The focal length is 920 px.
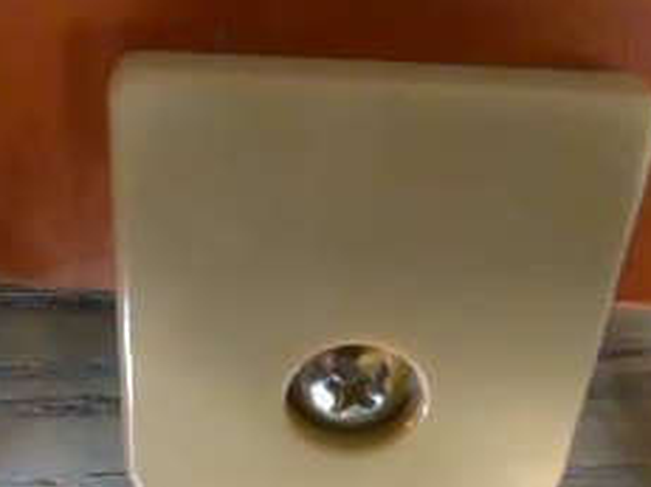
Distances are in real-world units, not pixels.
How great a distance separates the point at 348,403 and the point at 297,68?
0.085 ft

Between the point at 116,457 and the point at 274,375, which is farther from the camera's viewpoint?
the point at 116,457

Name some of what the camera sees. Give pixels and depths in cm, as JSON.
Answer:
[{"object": "scraper", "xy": [367, 451], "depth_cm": 6.8}]

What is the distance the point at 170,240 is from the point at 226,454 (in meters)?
0.02

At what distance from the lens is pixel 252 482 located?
0.225ft

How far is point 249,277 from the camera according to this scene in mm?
60

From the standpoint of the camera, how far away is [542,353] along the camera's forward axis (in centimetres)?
6.4

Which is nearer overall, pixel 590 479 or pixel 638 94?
pixel 638 94

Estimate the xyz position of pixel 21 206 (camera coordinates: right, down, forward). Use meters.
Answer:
(-0.021, -0.003, 0.062)

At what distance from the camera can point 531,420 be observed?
0.219 feet

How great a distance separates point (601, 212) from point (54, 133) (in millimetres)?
36

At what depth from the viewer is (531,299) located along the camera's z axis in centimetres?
6.2

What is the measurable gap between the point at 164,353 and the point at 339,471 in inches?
0.65

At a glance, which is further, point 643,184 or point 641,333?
point 641,333

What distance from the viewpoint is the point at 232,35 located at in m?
0.06

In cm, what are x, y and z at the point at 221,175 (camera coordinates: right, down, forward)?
(-0.7, -0.4, 5.7)

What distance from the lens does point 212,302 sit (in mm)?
61

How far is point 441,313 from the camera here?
62 mm
